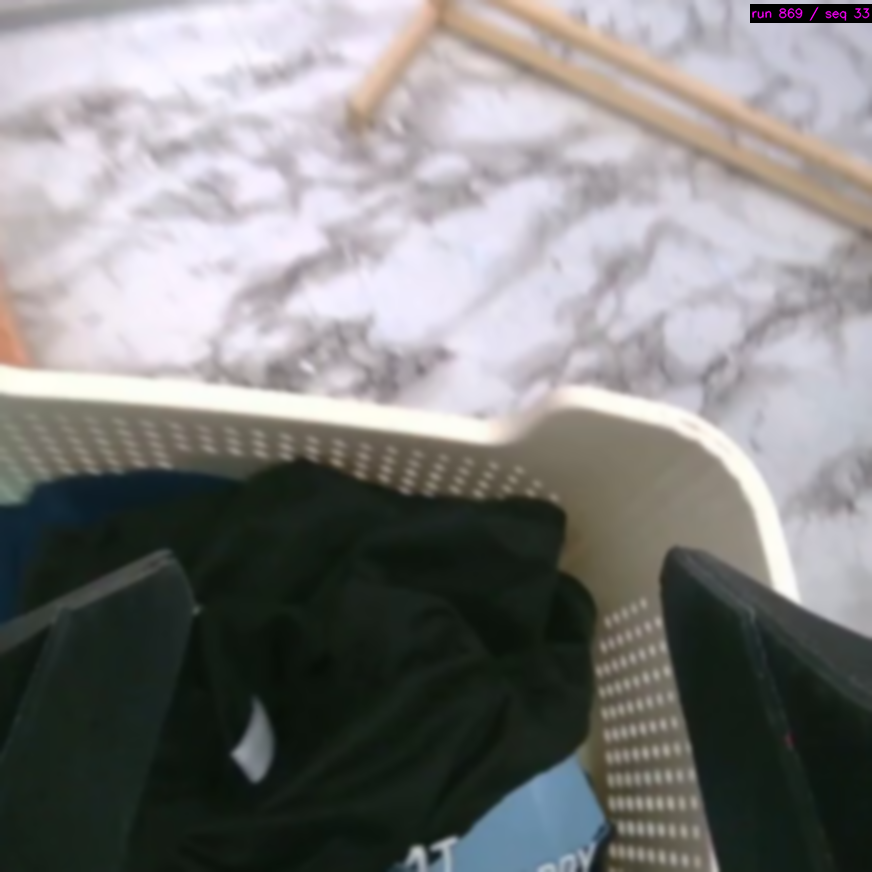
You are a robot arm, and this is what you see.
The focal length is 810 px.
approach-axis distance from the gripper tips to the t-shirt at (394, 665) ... 3.4 centimetres
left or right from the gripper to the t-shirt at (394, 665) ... left
